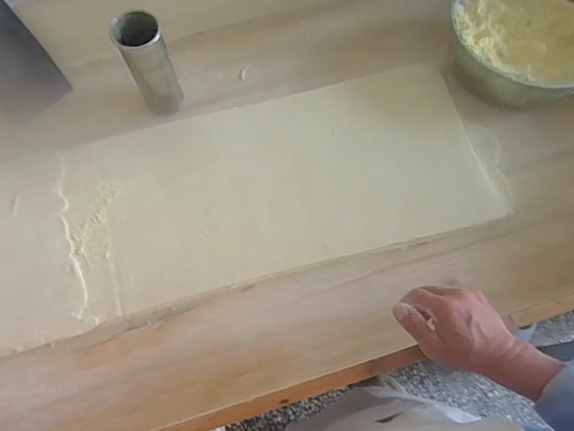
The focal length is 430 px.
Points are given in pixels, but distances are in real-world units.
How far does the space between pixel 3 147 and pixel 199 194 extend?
37.8 cm

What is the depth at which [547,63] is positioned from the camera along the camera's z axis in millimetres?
700

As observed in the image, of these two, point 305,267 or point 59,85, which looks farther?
point 59,85

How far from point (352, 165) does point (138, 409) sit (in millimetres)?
466

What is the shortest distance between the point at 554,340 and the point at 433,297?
123.1cm

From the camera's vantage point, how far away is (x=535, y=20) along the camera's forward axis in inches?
28.92

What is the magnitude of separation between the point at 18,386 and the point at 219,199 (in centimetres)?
38.0

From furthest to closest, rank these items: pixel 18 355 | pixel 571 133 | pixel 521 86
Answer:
pixel 571 133 → pixel 521 86 → pixel 18 355

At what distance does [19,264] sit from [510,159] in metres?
0.760

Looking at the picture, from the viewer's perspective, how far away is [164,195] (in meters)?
0.635

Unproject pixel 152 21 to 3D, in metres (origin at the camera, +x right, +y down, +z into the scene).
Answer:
(-0.186, -0.265, 0.603)

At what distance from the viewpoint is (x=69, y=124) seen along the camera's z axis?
0.764 m

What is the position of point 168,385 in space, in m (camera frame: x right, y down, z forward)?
(-0.163, 0.235, 0.568)

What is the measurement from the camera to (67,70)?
2.389 ft

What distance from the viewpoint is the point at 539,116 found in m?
0.683

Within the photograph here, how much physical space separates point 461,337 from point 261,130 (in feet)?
1.393

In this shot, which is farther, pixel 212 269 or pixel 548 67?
pixel 548 67

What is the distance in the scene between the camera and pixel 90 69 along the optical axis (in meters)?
0.738

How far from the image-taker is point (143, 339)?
587 millimetres

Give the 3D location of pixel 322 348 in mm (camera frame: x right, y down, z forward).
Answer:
(49, 186, 581)

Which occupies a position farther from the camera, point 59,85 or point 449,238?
point 59,85

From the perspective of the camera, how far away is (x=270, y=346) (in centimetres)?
58.4

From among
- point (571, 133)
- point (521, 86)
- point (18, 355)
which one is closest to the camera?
point (18, 355)
